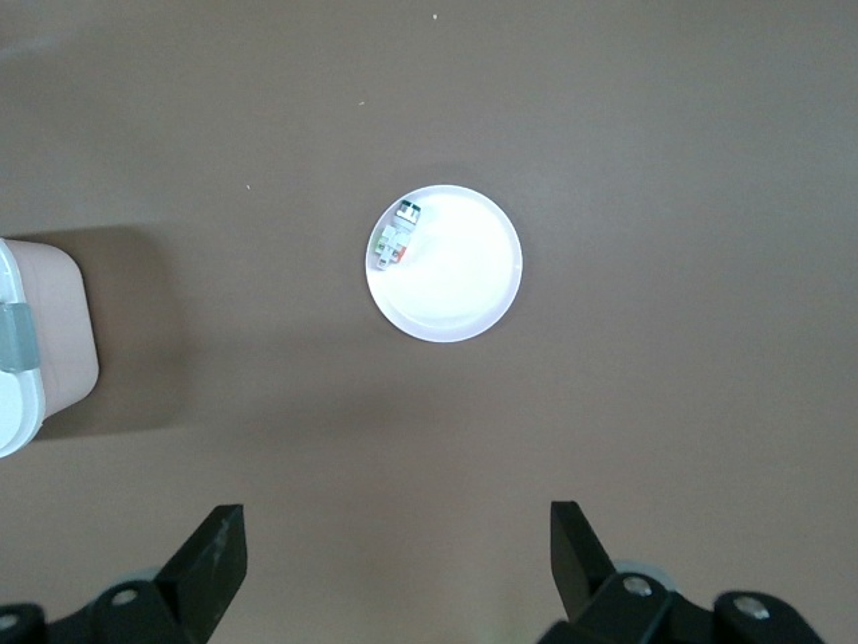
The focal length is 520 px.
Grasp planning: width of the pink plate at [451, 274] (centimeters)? 18.6
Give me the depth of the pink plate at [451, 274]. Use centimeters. 62.6
